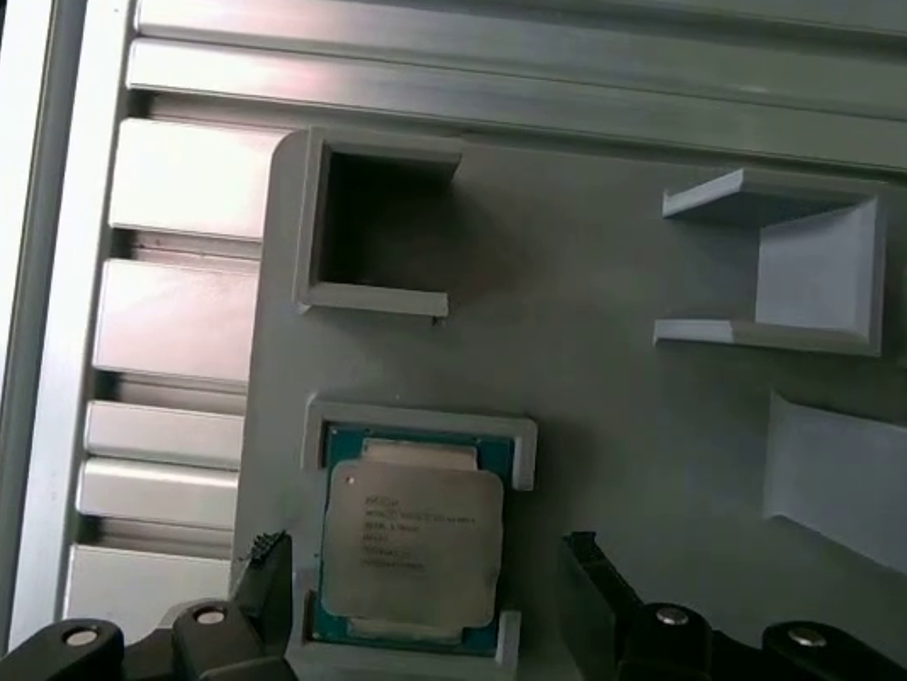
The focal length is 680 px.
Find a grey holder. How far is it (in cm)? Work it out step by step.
Location: (817, 231)
Endpoints: (766, 345), (779, 173)
Apparent size = sqrt((779 - 766)**2 + (345 - 173)**2) = 172 px
True size ~ 3.7 cm
Distance = focal length * true size / apparent size = 680 * 3.7 / 172 = 14.6 cm
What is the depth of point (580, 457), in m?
0.18
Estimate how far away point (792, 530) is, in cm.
18.1
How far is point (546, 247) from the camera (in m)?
0.18
